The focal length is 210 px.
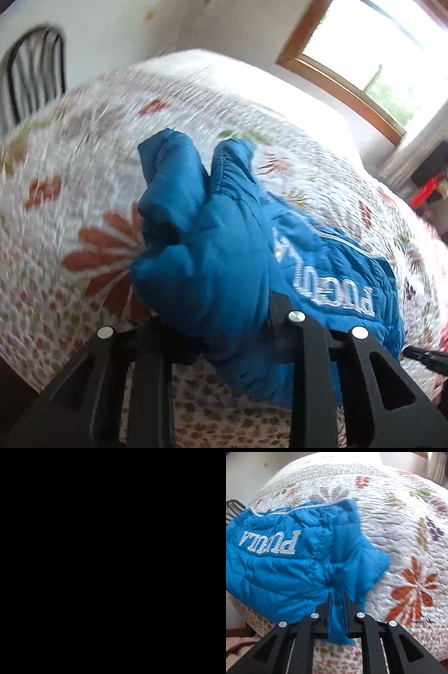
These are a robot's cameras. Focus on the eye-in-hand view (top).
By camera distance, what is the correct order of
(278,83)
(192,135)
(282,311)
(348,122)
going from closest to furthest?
(282,311) → (192,135) → (278,83) → (348,122)

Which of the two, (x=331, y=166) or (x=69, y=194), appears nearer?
(x=69, y=194)

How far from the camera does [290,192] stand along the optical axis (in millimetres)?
402

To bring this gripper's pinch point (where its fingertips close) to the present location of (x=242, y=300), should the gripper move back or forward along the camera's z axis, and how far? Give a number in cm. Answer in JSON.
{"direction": "back", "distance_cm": 5.5}

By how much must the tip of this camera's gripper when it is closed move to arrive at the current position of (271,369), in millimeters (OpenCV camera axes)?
(17, 32, -49)

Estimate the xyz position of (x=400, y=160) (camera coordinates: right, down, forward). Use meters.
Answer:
(1.722, -0.637, 1.469)

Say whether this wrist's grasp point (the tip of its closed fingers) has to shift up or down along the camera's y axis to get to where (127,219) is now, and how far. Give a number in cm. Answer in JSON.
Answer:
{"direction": "up", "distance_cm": 4.3}

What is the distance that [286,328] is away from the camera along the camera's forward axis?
0.240 feet

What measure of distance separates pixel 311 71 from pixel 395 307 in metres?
1.913

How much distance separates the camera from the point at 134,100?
43.9 centimetres

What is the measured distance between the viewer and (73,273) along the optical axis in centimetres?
20.5

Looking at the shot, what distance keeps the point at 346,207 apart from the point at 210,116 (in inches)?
15.70

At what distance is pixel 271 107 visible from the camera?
0.643 metres

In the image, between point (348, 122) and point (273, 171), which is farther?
point (348, 122)

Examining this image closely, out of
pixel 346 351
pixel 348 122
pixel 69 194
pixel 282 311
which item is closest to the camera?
pixel 346 351

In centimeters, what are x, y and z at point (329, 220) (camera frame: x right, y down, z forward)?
(21.5, -0.7, 39.5)

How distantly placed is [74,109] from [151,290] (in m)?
0.552

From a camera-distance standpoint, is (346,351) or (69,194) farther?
(69,194)

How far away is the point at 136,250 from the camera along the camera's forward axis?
251 millimetres

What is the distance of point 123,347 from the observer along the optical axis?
6.5cm

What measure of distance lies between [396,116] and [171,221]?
2.442 metres

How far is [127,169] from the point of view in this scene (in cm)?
31.4

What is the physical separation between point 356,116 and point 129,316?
7.159 feet

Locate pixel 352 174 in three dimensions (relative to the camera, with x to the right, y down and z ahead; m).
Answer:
(0.402, -0.159, 0.562)

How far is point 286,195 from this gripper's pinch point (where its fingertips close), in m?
0.298

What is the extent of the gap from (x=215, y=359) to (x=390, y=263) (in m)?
0.518

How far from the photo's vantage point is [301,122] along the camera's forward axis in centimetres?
66.0
